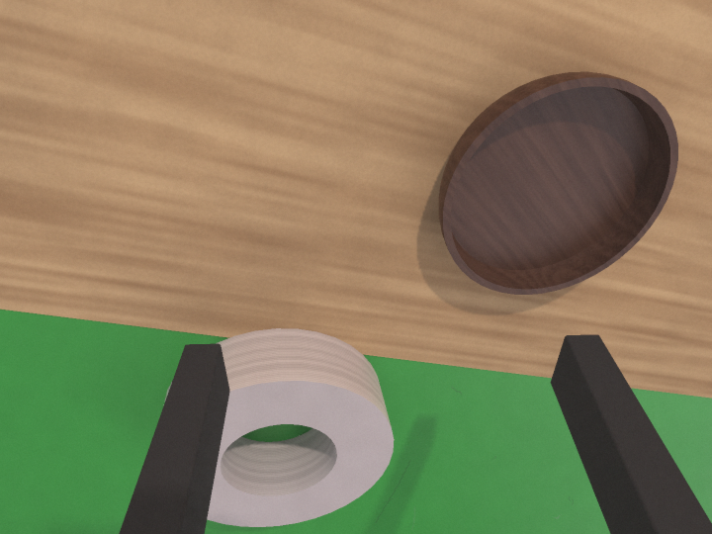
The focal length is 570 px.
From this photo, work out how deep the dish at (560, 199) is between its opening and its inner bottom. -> 7 mm
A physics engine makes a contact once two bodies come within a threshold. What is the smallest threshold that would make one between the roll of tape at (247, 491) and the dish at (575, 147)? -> 40 mm
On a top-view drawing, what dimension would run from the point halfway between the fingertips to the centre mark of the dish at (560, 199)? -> 49 mm
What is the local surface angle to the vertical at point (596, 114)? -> 90 deg
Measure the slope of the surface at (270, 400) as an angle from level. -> 0 deg
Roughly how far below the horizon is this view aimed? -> 52 deg
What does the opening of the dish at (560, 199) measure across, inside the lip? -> 53 mm
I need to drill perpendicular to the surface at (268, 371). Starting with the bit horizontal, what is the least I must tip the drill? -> 0 deg
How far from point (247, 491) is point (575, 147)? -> 127 mm
